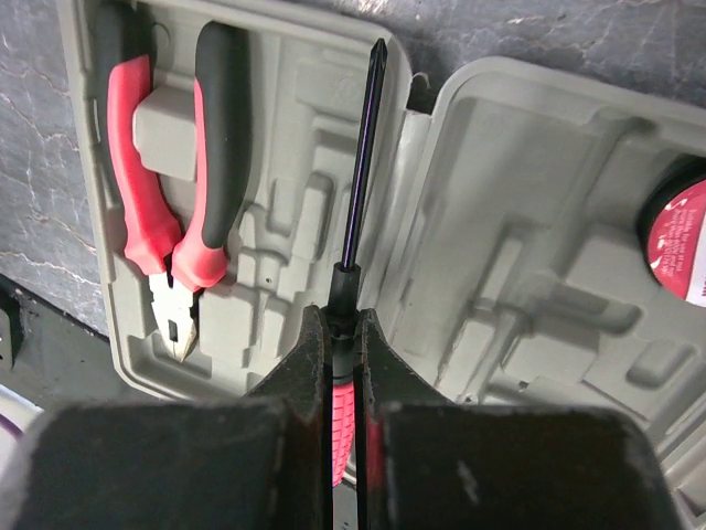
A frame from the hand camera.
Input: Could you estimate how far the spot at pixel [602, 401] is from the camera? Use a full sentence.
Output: The spot at pixel [602, 401] sits 17.0 centimetres from the camera.
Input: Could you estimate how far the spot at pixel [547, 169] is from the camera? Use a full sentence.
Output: The spot at pixel [547, 169] sits 14.4 centimetres from the camera.
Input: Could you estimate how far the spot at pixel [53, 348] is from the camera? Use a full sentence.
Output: The spot at pixel [53, 348] sits 29.0 centimetres from the camera.
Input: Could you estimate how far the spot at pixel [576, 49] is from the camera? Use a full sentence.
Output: The spot at pixel [576, 49] sits 12.6 centimetres from the camera.
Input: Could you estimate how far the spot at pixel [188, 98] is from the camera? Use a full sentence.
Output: The spot at pixel [188, 98] sits 15.8 centimetres from the camera.
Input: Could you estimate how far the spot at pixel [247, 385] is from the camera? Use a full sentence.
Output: The spot at pixel [247, 385] sits 23.7 centimetres from the camera.
